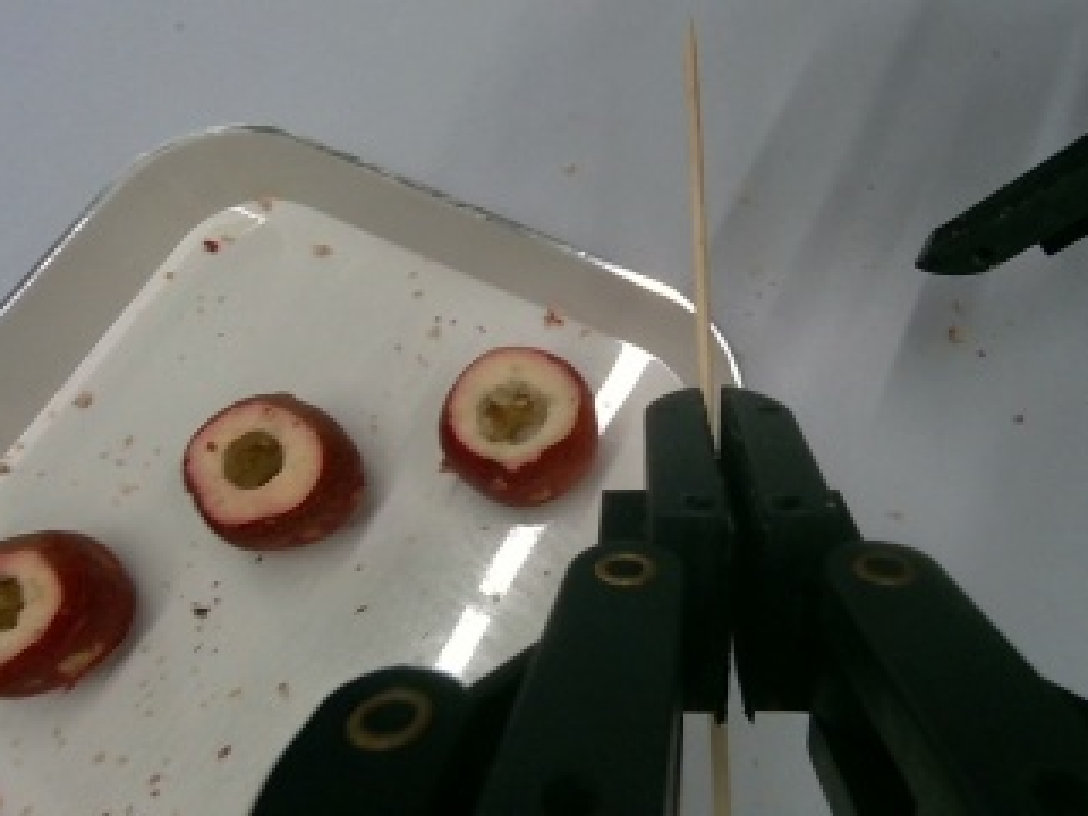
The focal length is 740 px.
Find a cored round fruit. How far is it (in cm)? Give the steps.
Position in the image: (32, 610)
Endpoints: (30, 535), (30, 691)
Size in pixels = 691 − 535 = 156 px
True size ≈ 2.7 cm
Distance from the camera = focal length × true size ÷ size in pixels = 740 × 2.7 ÷ 156 = 12.8 cm
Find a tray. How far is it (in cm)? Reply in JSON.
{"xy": [263, 270], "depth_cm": 17.2}
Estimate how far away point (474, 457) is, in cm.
13.5
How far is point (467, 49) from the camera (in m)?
0.202
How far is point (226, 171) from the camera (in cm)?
17.3
